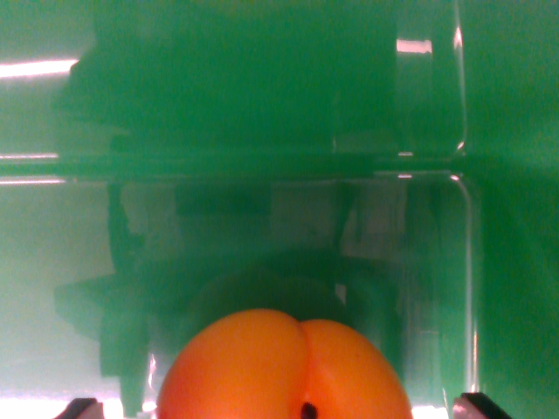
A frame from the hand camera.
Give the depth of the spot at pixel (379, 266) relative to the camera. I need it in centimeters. ~16.2 centimeters.
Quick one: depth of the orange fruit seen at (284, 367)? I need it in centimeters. ~11.9 centimeters.
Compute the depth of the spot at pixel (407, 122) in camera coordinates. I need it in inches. ~6.2 inches.
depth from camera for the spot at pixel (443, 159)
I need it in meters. ~0.160 meters.
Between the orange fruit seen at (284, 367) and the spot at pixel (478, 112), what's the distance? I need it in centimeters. ~9.5 centimeters.
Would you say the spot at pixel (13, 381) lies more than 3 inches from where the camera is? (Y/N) Y.
